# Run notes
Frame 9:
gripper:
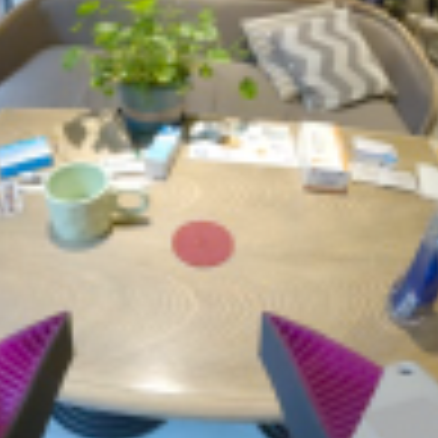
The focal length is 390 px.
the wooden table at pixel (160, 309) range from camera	0.495 m
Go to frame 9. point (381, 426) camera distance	0.080 m
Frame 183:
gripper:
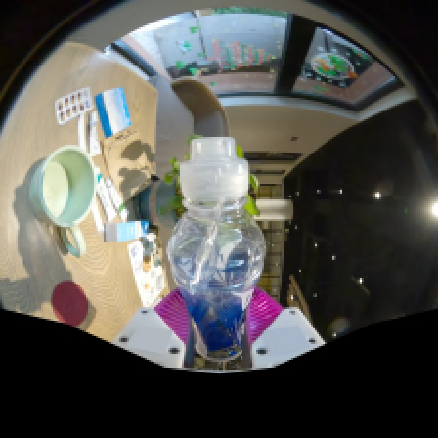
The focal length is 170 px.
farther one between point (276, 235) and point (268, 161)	point (276, 235)
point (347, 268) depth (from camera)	2.476 m
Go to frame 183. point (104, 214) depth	0.289 m
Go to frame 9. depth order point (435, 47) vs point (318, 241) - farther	point (435, 47)
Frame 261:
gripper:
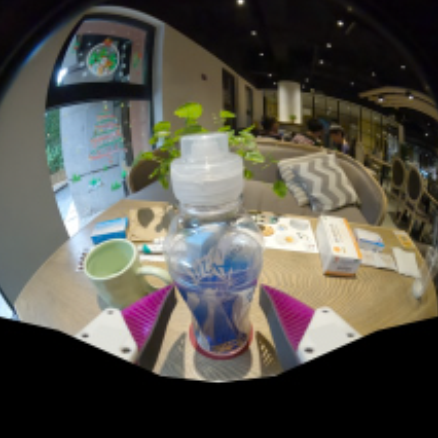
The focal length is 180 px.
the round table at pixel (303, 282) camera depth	0.290 m
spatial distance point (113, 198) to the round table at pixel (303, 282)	1.458 m
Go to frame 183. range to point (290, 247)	5.755 m
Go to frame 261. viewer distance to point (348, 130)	4.206 m
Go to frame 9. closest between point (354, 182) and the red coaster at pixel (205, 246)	the red coaster at pixel (205, 246)
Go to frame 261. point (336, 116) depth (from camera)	4.183 m
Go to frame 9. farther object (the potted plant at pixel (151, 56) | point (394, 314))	the potted plant at pixel (151, 56)
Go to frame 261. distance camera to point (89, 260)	0.239 m
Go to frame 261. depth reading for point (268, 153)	1.286 m
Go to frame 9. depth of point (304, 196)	0.685 m
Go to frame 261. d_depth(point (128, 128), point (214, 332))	1.138 m
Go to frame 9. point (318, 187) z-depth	0.694 m
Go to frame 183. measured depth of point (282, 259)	6.183 m
